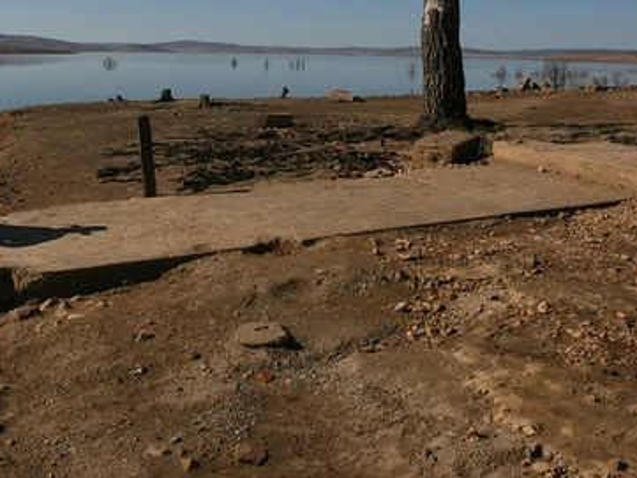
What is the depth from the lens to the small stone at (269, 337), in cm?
469.1
